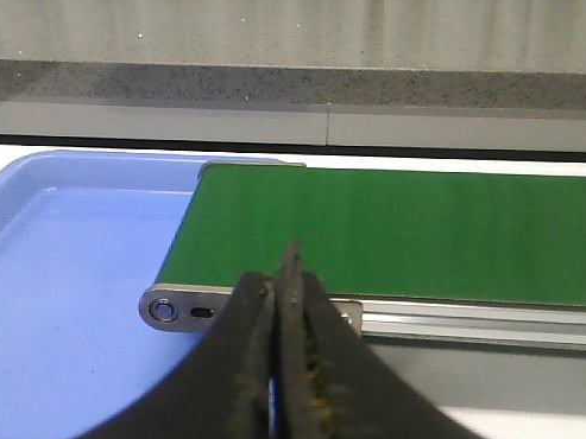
The z-distance from the camera to pixel <435, 388> is 348 mm.
Pixel <177, 121> sits deeper in the scene than pixel <409, 395>, by 538 mm.
Seen from the camera, pixel <118, 296> lies further off than pixel <202, 267> by about 80 mm.
The depth of pixel <207, 345> is 89 mm.
